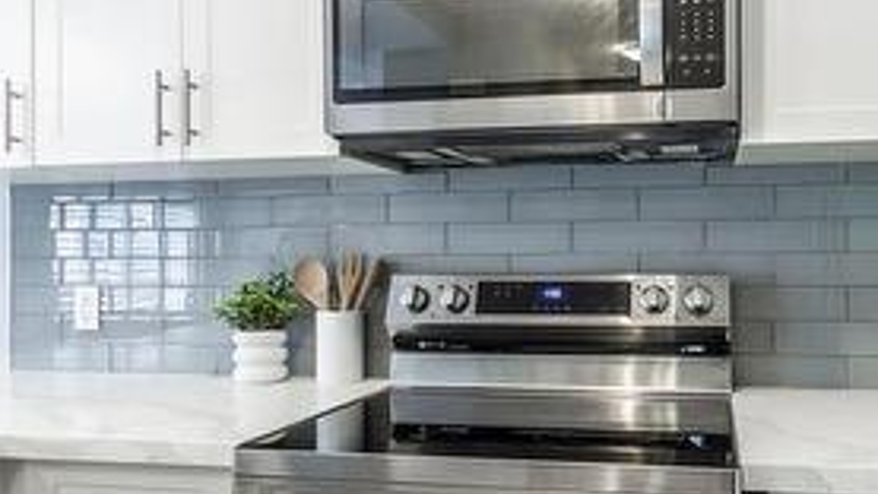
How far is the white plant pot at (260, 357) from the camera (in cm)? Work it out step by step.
Edge pixels: (231, 356), (289, 356)
Physical span ≈ 13.7 cm
Span in pixels = 289 - 231 = 58 px
Focal length ≈ 810 px
Depth = focal length * physical span / span in pixels = 810 * 13.7 / 58 = 191.3 cm
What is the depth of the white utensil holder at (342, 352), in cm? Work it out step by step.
Edge pixels: (339, 309), (339, 385)
Physical span ≈ 17.9 cm
Span in pixels = 385 - 309 = 76 px
Depth = focal length * physical span / span in pixels = 810 * 17.9 / 76 = 190.8 cm
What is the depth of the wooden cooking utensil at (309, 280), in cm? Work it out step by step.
Edge pixels: (316, 257), (316, 310)
Physical span ≈ 12.9 cm
Span in pixels = 310 - 257 = 53 px
Depth = focal length * physical span / span in pixels = 810 * 12.9 / 53 = 197.2 cm
